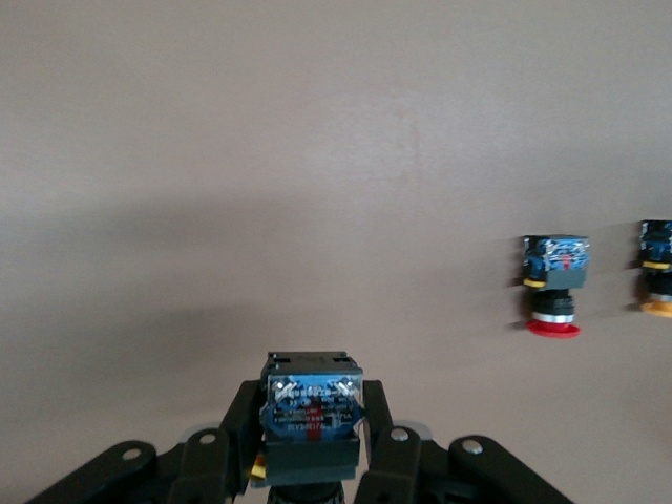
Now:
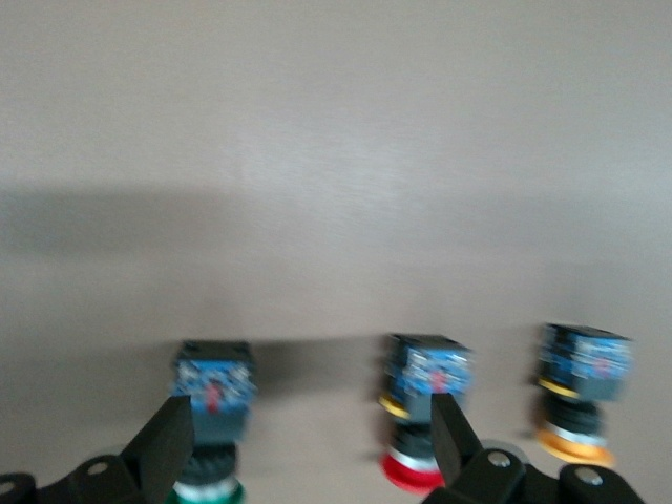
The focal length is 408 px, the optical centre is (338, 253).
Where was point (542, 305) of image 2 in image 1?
[639, 205]
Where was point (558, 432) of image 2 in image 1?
[659, 298]
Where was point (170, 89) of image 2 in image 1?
[370, 87]
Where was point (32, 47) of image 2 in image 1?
[292, 76]
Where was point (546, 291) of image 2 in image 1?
[641, 194]
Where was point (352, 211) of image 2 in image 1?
[491, 152]
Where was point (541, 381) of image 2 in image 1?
[644, 263]
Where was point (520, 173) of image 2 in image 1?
[613, 107]
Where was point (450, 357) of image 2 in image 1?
[574, 244]
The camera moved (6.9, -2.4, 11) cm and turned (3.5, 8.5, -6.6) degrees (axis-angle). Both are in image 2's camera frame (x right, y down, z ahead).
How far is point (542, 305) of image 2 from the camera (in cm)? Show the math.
In image 1: (639, 205)
Lens distortion: small
Corrected for the turn = (639, 205) rotated by (-3.5, -8.5, 6.6) degrees = (555, 262)
Parallax in y = 262 - 305 = -43 px
Pixels from centre = 262 - 253 = 9 px
Depth = (focal length * move down - pixels from centre * move ahead) / parallax = (408 * (-2.4) - 9 * 11) / (-43) = (-979.2 - 99) / (-43) = -1078.2 / (-43) = 25.1 cm
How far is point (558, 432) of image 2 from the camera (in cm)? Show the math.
In image 1: (659, 298)
Lens distortion: small
Corrected for the turn = (659, 298) rotated by (-3.5, -8.5, 6.6) degrees = (566, 348)
Parallax in y = 348 - 432 = -84 px
Pixels from centre = 348 - 253 = 95 px
Depth = (focal length * move down - pixels from centre * move ahead) / parallax = (408 * (-2.4) - 95 * 11) / (-84) = (-979.2 - 1045) / (-84) = -2024.2 / (-84) = 24.1 cm
